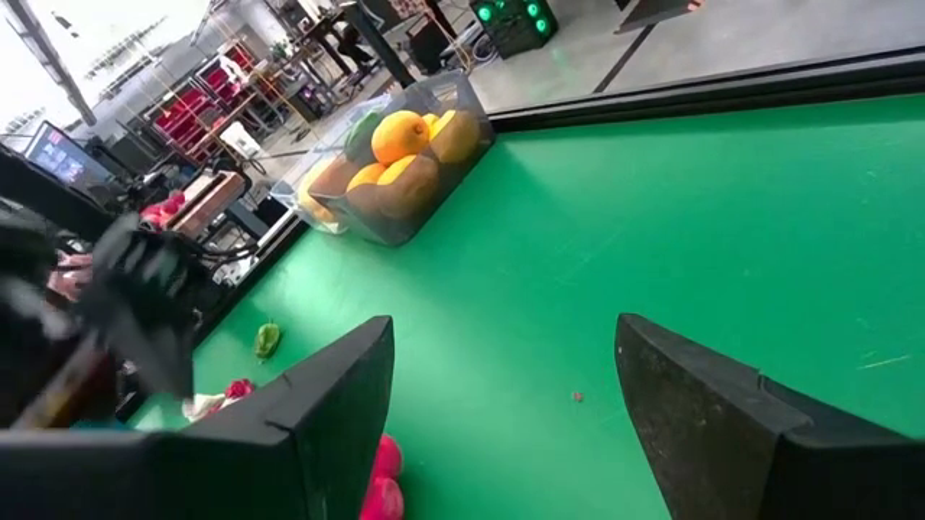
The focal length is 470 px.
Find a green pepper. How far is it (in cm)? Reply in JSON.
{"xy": [268, 334], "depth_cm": 52.7}
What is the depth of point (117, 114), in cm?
379.0
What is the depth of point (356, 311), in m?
0.463
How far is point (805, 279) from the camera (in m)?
0.220
